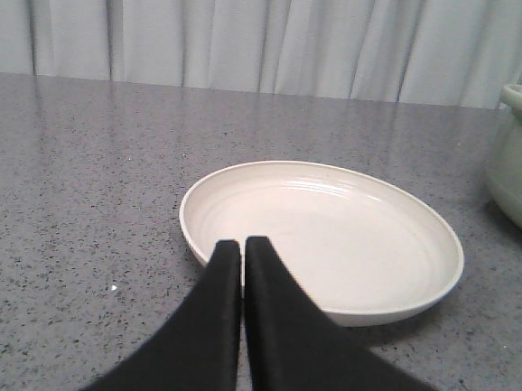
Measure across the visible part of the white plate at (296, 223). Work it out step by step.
Real size ≈ 19.3 cm
Opposite edges: (197, 181), (448, 290)
Apparent size = √((448 - 197)² + (290 - 181)²) = 274 px
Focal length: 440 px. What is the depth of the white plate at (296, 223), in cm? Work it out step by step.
Depth = focal length · real size / apparent size = 440 · 19.3 / 274 = 31.0 cm
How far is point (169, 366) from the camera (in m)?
0.06
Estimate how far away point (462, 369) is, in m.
0.24
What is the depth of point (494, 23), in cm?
74.2
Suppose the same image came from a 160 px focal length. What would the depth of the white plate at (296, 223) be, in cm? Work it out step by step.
Depth = focal length · real size / apparent size = 160 · 19.3 / 274 = 11.3 cm
